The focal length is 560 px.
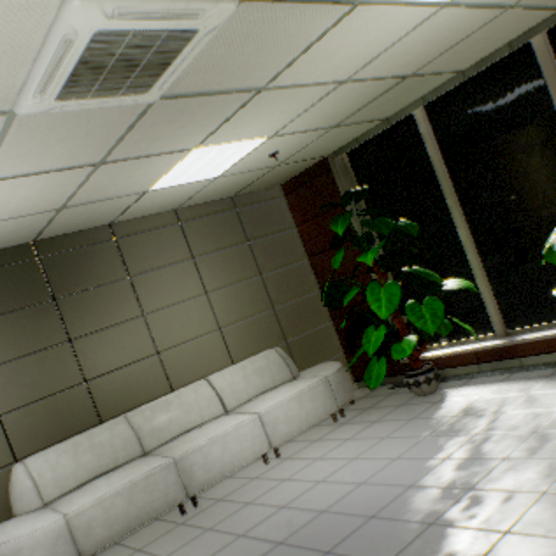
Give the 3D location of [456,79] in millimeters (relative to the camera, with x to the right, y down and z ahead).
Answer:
(1856, -2095, 6658)

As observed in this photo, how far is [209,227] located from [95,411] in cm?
298

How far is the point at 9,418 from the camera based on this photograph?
533 centimetres

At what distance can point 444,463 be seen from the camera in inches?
184

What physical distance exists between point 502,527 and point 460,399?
2990mm

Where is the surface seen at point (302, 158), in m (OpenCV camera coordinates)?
(0.26, -1.51, 7.56)

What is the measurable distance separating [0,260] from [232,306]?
9.99 feet

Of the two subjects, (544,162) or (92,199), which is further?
(544,162)

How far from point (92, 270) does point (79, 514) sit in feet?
9.23

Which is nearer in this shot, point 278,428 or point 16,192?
point 16,192

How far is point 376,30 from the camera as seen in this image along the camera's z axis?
4.39 meters

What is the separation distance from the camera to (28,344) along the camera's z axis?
567cm

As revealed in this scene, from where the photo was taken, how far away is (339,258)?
699cm

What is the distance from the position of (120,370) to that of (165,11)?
4.38 m

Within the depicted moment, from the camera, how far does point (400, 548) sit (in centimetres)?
353

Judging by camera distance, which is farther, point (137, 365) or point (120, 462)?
point (137, 365)

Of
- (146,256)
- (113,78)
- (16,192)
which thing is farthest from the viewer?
(146,256)

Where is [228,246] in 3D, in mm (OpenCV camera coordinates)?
(-722, -412, 7809)

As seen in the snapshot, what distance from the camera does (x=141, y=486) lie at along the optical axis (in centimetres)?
516

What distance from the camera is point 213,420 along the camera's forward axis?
6.66m

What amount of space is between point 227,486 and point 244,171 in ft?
12.1

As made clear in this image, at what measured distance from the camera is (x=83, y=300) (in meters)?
6.21

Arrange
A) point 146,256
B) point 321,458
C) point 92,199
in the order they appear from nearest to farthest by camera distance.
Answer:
point 92,199, point 321,458, point 146,256
